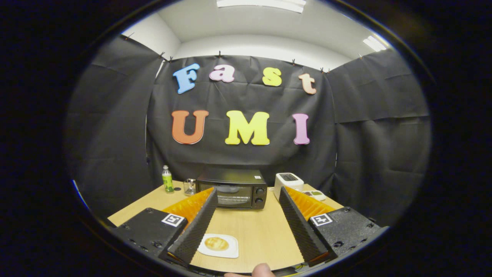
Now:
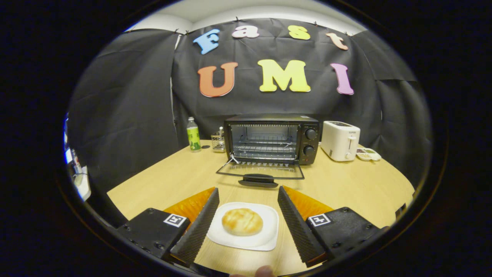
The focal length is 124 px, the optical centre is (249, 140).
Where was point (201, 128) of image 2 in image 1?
[171, 169]
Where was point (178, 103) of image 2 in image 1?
[151, 141]
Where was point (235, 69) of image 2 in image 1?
[205, 119]
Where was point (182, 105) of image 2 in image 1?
[155, 145]
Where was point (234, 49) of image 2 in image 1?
[207, 95]
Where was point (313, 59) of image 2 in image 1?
[277, 109]
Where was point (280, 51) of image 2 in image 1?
[249, 101]
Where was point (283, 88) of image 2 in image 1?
[246, 142]
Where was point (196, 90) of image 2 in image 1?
[169, 134]
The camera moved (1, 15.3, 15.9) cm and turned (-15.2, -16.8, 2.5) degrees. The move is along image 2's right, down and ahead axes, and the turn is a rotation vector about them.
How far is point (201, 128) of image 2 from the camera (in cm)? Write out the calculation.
Match in image 1: (171, 169)
Lens distortion: too large to triangulate
Estimated depth ≈ 89.9 cm
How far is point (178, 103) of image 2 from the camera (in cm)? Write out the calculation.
Match in image 1: (151, 141)
Lens distortion: too large to triangulate
Estimated depth ≈ 86.2 cm
